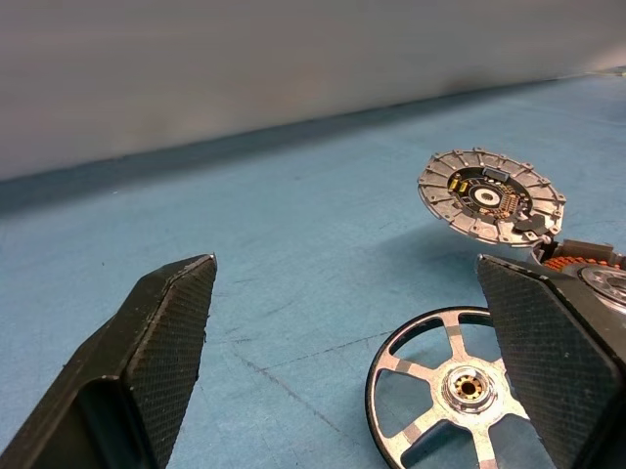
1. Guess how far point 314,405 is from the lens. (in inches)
Roughly 7.9 in
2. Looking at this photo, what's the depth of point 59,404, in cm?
Roughly 5.6 cm
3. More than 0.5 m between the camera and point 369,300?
No
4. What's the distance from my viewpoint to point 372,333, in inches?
Roughly 9.4 in
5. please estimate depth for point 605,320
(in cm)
Roughly 6.5 cm
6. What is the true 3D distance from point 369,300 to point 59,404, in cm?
Roughly 22.2 cm
